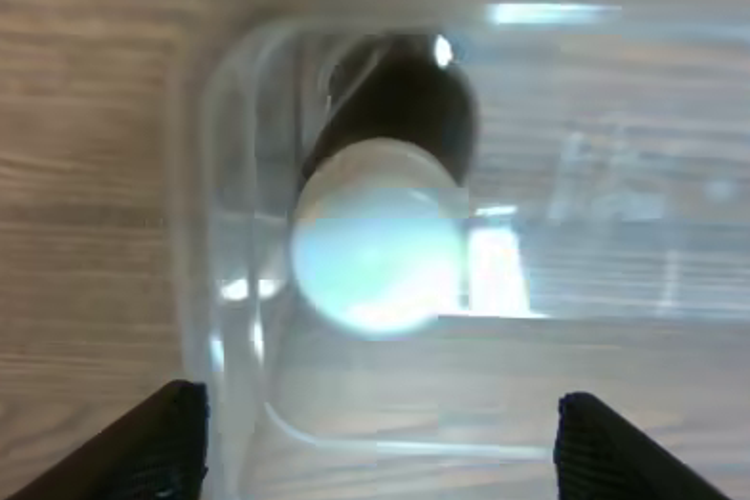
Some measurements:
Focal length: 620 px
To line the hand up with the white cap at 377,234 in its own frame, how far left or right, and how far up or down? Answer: 0.1 centimeters right / 2.3 centimeters up
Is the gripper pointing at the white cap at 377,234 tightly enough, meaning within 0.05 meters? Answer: yes
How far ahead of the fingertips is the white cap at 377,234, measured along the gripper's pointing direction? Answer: around 1.6 centimeters
